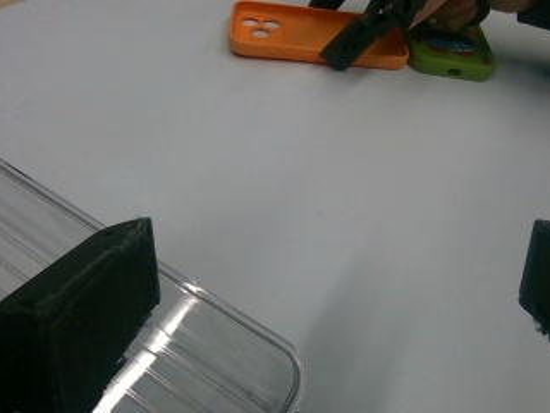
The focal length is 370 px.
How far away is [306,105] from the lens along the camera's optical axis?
0.28m

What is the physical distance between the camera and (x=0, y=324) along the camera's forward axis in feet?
0.18

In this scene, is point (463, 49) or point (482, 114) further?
point (463, 49)

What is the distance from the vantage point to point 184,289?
0.19m

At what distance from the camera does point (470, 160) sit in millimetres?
252

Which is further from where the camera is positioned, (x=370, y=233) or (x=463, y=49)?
(x=463, y=49)

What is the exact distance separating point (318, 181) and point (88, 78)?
0.19m

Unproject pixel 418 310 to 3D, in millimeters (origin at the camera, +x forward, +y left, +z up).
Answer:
(185, -74, -53)

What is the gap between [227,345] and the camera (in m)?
0.17

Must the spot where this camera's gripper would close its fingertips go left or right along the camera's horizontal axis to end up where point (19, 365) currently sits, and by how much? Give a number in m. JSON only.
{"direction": "left", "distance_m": 0.056}

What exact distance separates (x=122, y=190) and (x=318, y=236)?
0.379 feet

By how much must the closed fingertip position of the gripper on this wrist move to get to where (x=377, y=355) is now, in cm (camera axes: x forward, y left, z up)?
(5.9, -2.9, -6.2)

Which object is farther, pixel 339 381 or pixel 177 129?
pixel 177 129

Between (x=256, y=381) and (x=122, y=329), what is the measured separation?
0.10m

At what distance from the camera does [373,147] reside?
25.5cm

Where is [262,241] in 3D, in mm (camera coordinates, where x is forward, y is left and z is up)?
(206, 7, -19)

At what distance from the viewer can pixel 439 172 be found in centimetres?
24.3

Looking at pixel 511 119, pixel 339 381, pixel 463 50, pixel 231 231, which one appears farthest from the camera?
pixel 463 50

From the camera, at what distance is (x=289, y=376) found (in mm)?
165

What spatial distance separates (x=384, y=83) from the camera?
0.985 feet

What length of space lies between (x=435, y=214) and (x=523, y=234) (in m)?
0.06

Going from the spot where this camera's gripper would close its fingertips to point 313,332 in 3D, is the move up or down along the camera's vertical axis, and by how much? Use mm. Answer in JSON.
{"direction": "down", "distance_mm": 53}

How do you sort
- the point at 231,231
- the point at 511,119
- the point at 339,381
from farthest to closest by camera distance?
1. the point at 511,119
2. the point at 231,231
3. the point at 339,381

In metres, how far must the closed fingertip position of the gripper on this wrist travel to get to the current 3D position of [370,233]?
0.11

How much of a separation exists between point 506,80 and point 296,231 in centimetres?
25.5

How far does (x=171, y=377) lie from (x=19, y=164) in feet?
0.52

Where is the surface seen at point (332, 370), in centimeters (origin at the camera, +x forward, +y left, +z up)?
(16.7, -2.6, -7.4)
